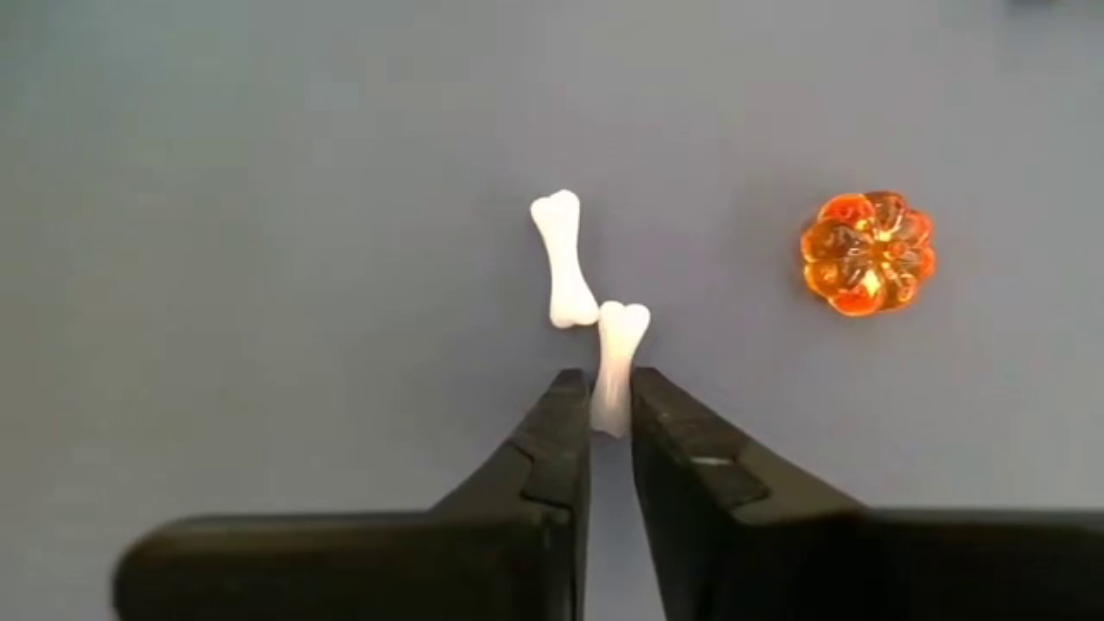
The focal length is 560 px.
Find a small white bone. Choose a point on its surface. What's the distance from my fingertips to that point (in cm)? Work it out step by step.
Where the fingertips would meet: at (602, 404), depth ≈ 10.9 cm
Small white bone: at (614, 366), depth ≈ 10.4 cm
Forward = object depth − fingertip depth = 10.4 − 10.9 = -0.5 cm
Right of the fingertips ≈ 0.2 cm
Down from the fingertips ≈ -0.8 cm
Total distance = √(forward² + right² + down²) = √((-0.5)² + 0.2² + (-0.8)²) = 1.0 cm
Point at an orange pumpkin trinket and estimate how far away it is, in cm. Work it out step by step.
Pixel: (870, 254)
Opposite edges: (800, 258), (933, 250)
Apparent size = √((933 − 800)² + (258 − 250)²) = 133 px
Actual size ≈ 2.4 cm
Depth = focal length × actual size / apparent size = 560 × 2.4 / 133 = 10.1 cm
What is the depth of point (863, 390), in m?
0.109
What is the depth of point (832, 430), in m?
0.109
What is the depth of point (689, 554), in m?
0.072
